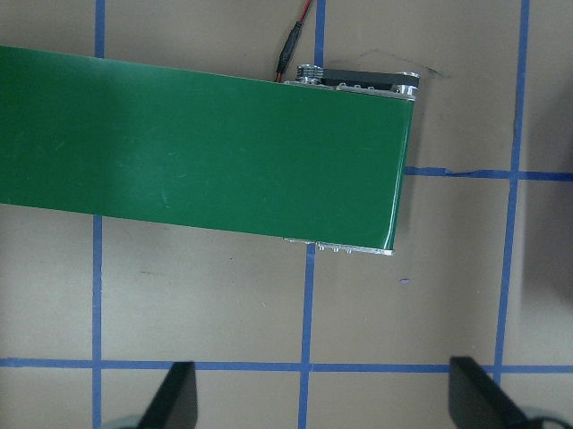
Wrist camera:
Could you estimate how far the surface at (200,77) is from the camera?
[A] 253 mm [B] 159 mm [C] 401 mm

C

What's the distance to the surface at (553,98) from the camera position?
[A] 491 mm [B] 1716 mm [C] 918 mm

A

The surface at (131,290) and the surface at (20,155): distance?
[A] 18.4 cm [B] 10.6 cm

A

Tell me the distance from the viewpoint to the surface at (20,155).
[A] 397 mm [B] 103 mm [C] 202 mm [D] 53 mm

A

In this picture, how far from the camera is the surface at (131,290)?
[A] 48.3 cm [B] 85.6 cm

A

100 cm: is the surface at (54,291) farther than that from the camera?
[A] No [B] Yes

A

